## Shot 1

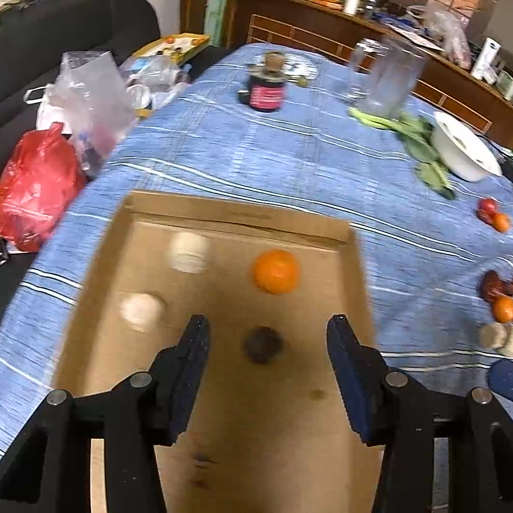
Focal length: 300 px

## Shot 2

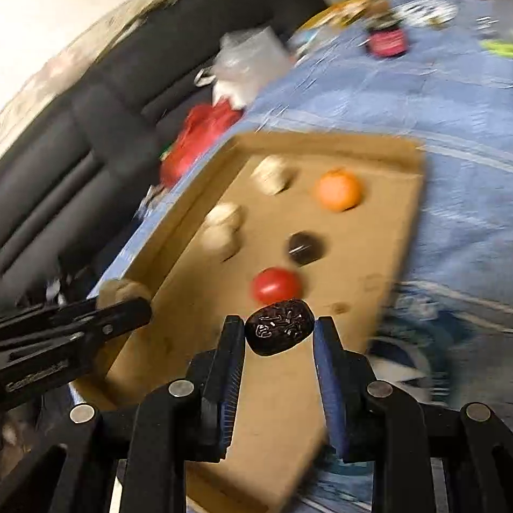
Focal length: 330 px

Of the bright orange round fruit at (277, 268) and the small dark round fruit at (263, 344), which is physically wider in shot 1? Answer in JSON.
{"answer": "bright orange round fruit"}
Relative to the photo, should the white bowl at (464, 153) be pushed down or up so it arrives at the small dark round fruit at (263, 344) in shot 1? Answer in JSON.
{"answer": "down"}
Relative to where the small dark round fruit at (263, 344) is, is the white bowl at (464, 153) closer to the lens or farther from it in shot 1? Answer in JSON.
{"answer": "farther"}
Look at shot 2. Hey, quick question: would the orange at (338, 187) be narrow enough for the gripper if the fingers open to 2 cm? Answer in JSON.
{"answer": false}
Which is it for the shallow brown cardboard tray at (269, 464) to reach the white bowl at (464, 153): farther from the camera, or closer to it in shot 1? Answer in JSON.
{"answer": "farther"}
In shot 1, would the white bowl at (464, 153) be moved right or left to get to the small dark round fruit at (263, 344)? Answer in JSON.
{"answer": "left"}
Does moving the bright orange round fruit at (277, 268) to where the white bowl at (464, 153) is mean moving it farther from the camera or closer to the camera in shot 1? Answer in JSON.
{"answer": "farther"}
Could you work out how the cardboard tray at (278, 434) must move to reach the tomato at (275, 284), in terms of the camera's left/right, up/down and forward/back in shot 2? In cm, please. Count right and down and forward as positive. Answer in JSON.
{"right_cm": -0.2, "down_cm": -9.5, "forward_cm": 3.8}
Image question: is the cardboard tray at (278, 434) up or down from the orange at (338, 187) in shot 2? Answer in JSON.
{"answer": "down"}
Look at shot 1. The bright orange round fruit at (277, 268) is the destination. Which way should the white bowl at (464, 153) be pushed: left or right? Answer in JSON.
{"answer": "left"}
